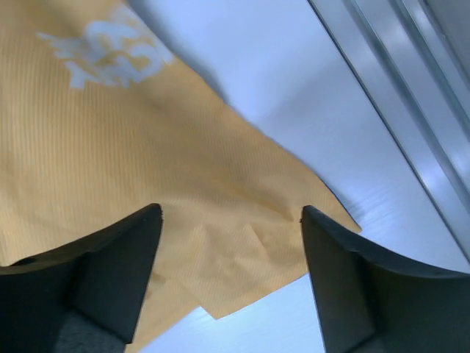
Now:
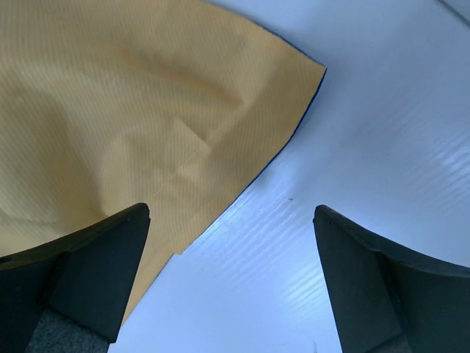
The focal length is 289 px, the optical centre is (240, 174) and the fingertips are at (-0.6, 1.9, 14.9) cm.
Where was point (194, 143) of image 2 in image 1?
[254, 242]
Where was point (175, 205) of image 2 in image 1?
[227, 284]
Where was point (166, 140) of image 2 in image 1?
[233, 235]
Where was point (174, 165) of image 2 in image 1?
[233, 254]
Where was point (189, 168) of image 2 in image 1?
[245, 260]
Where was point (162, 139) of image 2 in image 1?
[231, 234]
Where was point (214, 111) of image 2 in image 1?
[275, 224]
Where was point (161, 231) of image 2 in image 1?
[209, 301]
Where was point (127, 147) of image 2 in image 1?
[204, 234]
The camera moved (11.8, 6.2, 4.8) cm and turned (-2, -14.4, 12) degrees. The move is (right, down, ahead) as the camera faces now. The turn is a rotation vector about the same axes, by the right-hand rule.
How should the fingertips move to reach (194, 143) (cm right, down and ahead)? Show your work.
In image 1: (254, 242)
Lens distortion: small
With the camera's turn undone = (254, 242) rotated by (2, 14.4, -12) degrees = (342, 222)
Shift in x = 342 - 194 = 148 px
Pixels from centre = 342 - 240 = 102 px
Depth = (focal length · move right - pixels from centre · move ahead) / shift = (289 · 11.8 - 102 · 4.8) / 148 = (3410.2 - 489.6) / 148 = 2920.6 / 148 = 19.7 cm
Right of the camera = (x - centre x) · depth / focal length = (194 - 240) · 19.7 / 289 = -3.1 cm
Down from the camera = (y - centre y) · depth / focal length = (143 - 174) · 19.7 / 289 = -2.1 cm
From the fingertips = (right, down, depth) - fingertips = (-3.1, -2.1, 19.7) - (-0.6, 1.9, 14.9) = (-2.5, -4.0, 4.8) cm
Between the fingers? no
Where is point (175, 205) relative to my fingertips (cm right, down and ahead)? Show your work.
In image 1: (227, 284)
Lens distortion: small
With the camera's turn undone = (227, 284) rotated by (2, 14.4, -12) degrees = (323, 268)
Shift in x = 323 - 175 = 148 px
Pixels from centre = 323 - 240 = 83 px
Depth = (focal length · move right - pixels from centre · move ahead) / shift = (289 · 11.8 - 83 · 4.8) / 148 = (3410.2 - 398.4) / 148 = 3011.8 / 148 = 20.4 cm
Right of the camera = (x - centre x) · depth / focal length = (175 - 240) · 20.4 / 289 = -4.6 cm
Down from the camera = (y - centre y) · depth / focal length = (205 - 174) · 20.4 / 289 = 2.2 cm
From the fingertips = (right, down, depth) - fingertips = (-4.6, 2.2, 20.4) - (-0.6, 1.9, 14.9) = (-4.0, 0.3, 5.5) cm
Between the fingers? no
